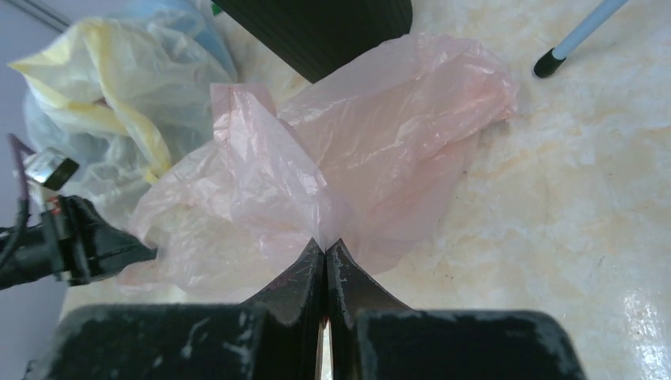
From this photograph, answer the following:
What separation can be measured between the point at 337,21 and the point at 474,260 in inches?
11.21

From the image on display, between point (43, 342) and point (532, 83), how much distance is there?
0.976m

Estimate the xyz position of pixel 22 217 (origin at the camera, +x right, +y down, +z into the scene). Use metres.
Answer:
(-0.330, 0.026, 0.356)

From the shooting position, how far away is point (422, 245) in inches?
14.09

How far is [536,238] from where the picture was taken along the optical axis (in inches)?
12.10

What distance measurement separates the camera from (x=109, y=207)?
519 mm

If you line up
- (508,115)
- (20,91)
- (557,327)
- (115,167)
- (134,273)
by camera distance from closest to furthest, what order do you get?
1. (557,327)
2. (508,115)
3. (134,273)
4. (115,167)
5. (20,91)

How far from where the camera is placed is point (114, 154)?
508 mm

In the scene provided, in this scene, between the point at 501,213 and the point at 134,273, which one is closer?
the point at 501,213

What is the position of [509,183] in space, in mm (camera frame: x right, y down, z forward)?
(170, -9, 334)

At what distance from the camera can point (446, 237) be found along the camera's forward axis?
0.348 m

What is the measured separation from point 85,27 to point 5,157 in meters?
0.542

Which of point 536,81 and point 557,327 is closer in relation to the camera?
point 557,327

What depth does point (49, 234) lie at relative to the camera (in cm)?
35.5

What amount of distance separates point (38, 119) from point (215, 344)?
2.109ft

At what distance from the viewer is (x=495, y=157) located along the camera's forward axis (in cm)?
34.9

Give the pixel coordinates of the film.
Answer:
(348,165)

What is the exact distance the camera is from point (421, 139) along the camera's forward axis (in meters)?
0.321
